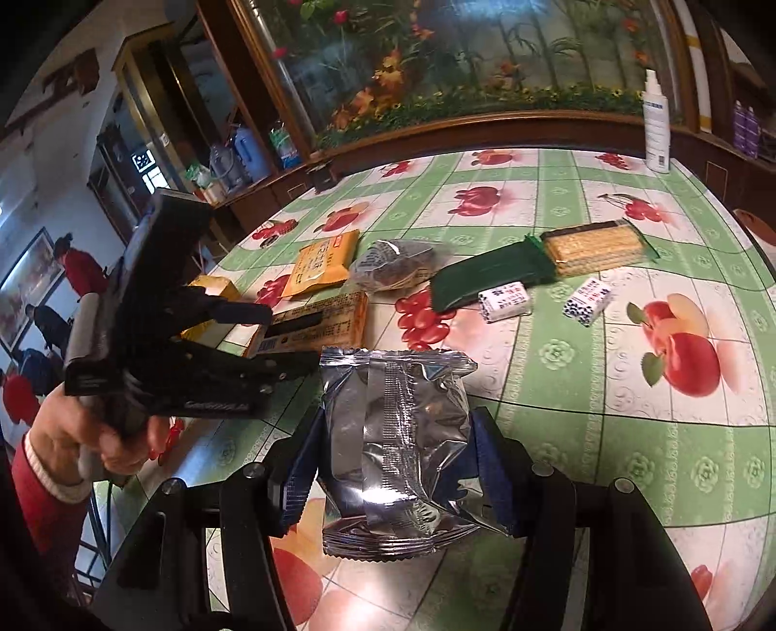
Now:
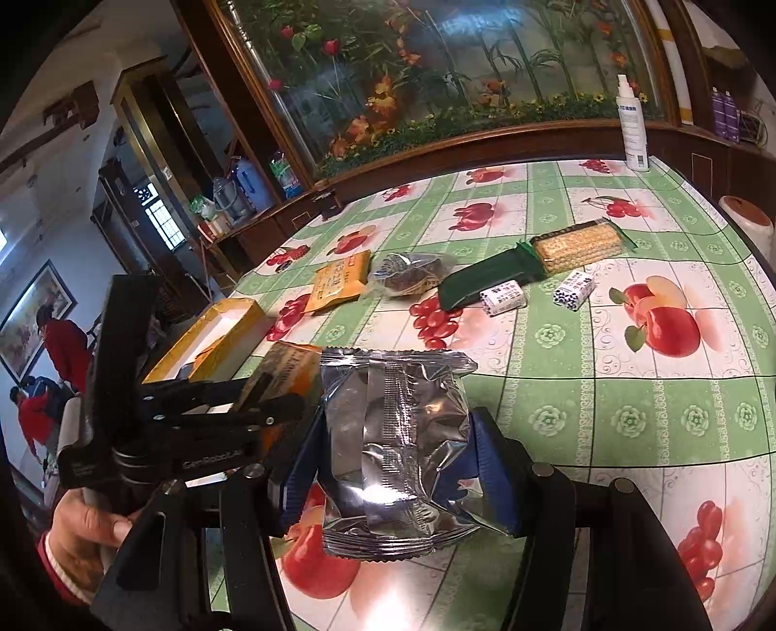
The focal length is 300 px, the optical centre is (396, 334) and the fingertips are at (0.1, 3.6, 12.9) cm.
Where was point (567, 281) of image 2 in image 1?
[581, 290]
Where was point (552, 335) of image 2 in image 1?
[559, 353]
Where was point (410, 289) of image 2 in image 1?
[398, 283]
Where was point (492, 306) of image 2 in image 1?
[491, 311]
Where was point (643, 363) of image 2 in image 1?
[659, 400]
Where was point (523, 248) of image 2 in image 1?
[532, 243]
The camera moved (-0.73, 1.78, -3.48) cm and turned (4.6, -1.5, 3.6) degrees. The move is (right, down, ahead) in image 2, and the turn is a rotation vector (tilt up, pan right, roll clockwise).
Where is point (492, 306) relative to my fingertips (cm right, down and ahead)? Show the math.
In image 1: (491, 311)
Lens distortion: small
Without the rotation = (491, 311) rotated by (-4.6, 1.5, -3.6) degrees = (498, 329)
Parallax in y = 329 − 306 = 23 px
Pixels from centre = 329 − 334 = -5 px
Depth = (focal length × move down − pixels from centre × move ahead) / parallax = (300 × 1.78 − (-5) × (-3.48)) / 23 = (534 − 17.4) / 23 = 516.6 / 23 = 22.5 cm
Right of the camera ≈ 7.5 cm
Down from the camera ≈ -2.2 cm
Offset = (right, down, depth) − fingertips = (7.5, -2.2, 22.5) − (0.1, 3.6, 12.9) = (7.4, -5.8, 9.6) cm
Is that point where the fingertips would close? no
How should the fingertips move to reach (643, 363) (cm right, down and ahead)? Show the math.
In image 1: (659, 400)
Lens distortion: too large to triangulate
Estimated depth ≈ 14.3 cm
Right of the camera ≈ 16.0 cm
Down from the camera ≈ 1.9 cm
Offset = (right, down, depth) − fingertips = (16.0, 1.9, 14.3) − (0.1, 3.6, 12.9) = (15.9, -1.7, 1.4) cm
Is that point where the fingertips would close? no
